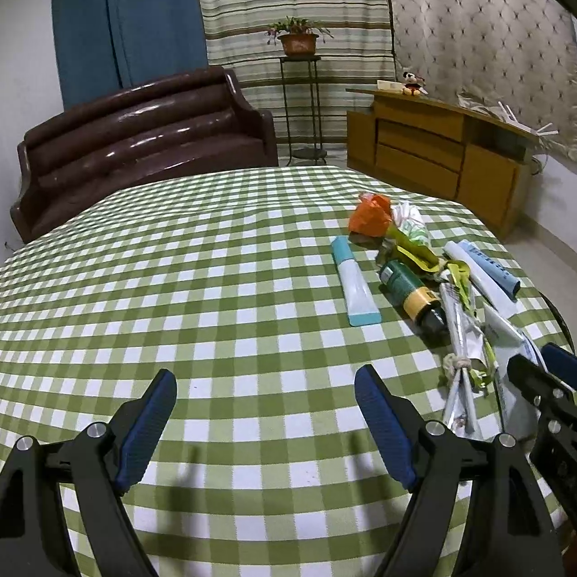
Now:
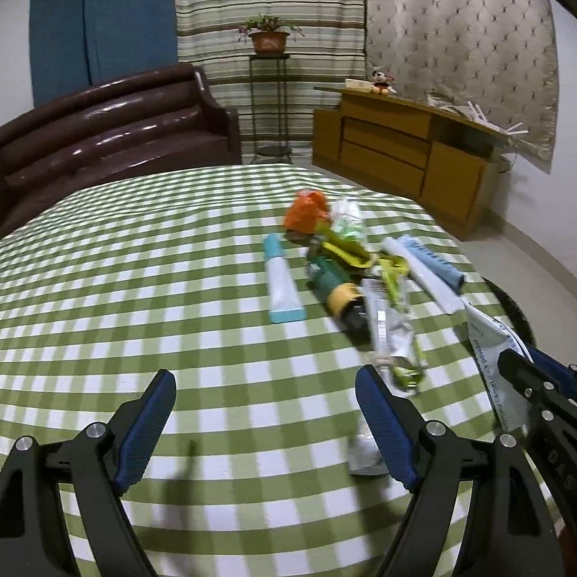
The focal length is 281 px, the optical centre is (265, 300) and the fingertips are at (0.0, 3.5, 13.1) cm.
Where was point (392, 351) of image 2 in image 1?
[467, 353]
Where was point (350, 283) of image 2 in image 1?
[424, 287]
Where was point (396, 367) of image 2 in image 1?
[471, 369]
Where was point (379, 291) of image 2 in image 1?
[453, 294]
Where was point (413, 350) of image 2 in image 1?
[485, 352]
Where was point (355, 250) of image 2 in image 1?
[422, 254]
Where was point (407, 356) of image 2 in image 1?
[480, 358]
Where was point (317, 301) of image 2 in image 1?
[390, 304]
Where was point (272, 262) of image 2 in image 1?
[344, 264]
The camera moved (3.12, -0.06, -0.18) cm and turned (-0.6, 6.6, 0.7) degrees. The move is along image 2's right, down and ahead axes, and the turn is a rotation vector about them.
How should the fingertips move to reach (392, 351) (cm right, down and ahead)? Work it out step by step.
Match in image 1: (467, 353)
Lens distortion: too large to triangulate
Depth by eye ≈ 14.3 cm
Right of the camera ≈ 7.0 cm
Down from the camera ≈ 2.8 cm
Offset = (right, down, depth) - fingertips = (7.0, 2.8, 14.3) - (0.0, 3.5, 13.1) = (7.0, -0.7, 1.2) cm
Would the fingertips close on that exact spot? no
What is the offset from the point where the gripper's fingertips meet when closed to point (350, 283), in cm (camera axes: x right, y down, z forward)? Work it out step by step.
Match in image 1: (424, 287)
Lens distortion: too large to triangulate
Depth by eye ≈ 18.2 cm
Right of the camera ≈ 5.7 cm
Down from the camera ≈ -1.2 cm
Offset = (right, down, depth) - fingertips = (5.7, -1.2, 18.2) - (0.0, 3.5, 13.1) = (5.7, -4.7, 5.1) cm
Would the fingertips close on that exact spot? no
